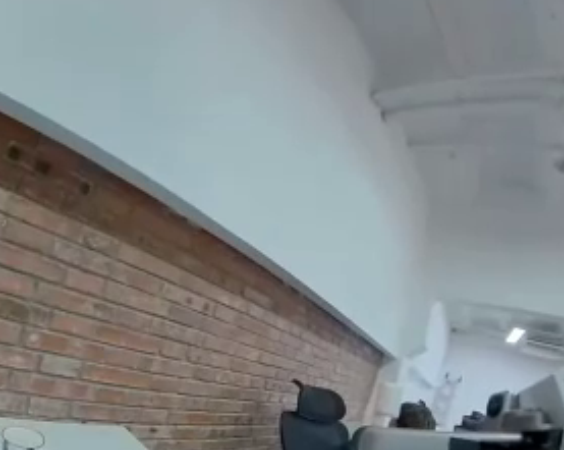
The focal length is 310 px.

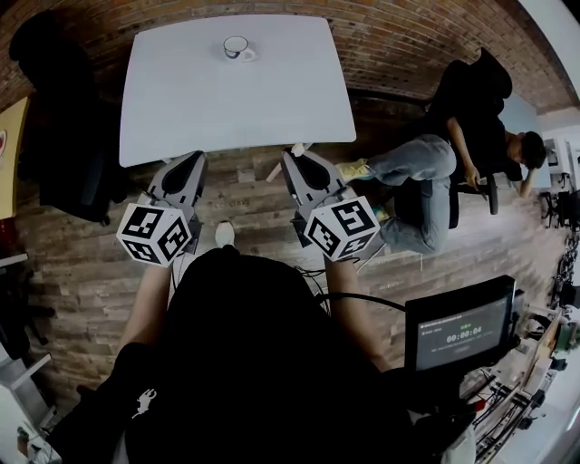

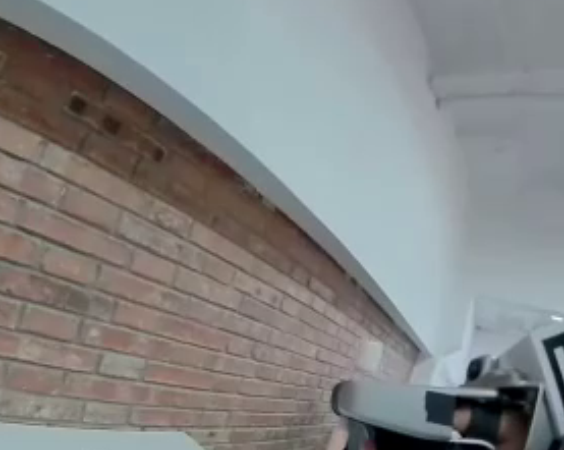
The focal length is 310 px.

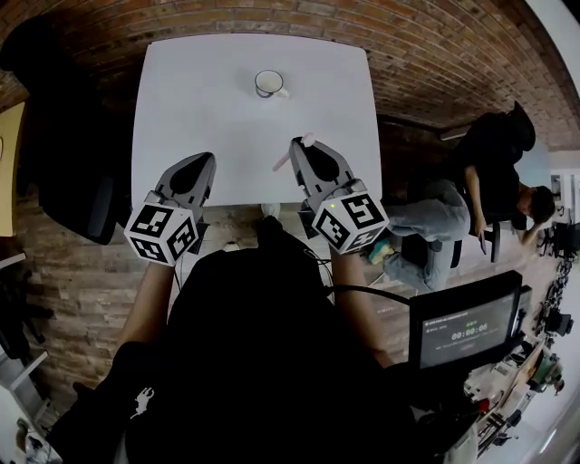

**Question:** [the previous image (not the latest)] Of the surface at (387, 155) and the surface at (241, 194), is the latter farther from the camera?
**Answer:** No.

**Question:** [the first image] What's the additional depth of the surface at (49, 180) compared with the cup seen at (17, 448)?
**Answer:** Roughly 35 centimetres.

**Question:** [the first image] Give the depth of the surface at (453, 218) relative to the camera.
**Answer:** Roughly 333 centimetres.

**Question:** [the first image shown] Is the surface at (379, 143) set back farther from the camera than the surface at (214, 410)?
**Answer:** Yes.

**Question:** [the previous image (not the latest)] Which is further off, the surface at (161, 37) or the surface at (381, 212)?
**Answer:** The surface at (381, 212).

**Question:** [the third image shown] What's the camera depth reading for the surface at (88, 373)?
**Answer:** Roughly 48 centimetres.

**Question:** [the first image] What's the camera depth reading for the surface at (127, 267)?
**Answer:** Roughly 76 centimetres.

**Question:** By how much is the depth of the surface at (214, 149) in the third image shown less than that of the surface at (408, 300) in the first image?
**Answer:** 229 centimetres.

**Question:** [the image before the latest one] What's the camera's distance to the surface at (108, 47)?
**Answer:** Roughly 43 centimetres.

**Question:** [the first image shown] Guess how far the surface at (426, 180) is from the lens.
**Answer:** Roughly 318 centimetres.

